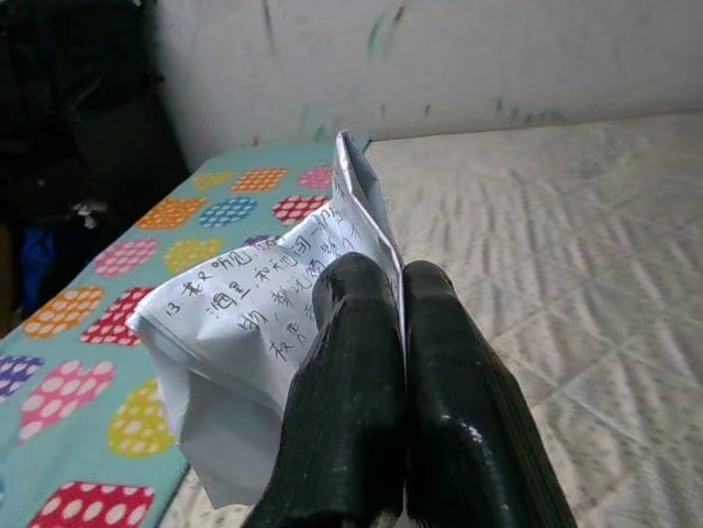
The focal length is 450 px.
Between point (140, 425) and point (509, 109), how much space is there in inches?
43.28

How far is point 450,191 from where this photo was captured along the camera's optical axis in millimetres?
924

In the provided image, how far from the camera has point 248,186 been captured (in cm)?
113.0

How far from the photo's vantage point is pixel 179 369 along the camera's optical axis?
0.289 ft

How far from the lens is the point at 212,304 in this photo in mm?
93

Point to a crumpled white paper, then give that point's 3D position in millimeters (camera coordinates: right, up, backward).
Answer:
[258,319], at (-20, -13, -100)

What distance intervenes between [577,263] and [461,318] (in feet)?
2.188

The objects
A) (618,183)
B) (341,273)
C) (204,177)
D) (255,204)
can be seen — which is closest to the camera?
(341,273)

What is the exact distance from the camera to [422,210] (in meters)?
0.880

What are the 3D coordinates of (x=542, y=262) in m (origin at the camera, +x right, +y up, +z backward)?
(0.292, -0.004, -0.679)

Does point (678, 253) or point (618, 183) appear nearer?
point (678, 253)

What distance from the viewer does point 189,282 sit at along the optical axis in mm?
92

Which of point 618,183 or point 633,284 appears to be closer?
point 633,284

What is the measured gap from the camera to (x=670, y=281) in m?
0.597

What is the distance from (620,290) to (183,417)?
64.2 centimetres

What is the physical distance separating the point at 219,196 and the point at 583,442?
0.937 m

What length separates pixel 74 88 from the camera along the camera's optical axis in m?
1.020

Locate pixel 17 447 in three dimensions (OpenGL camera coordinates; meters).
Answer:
(-0.424, -0.237, -0.570)
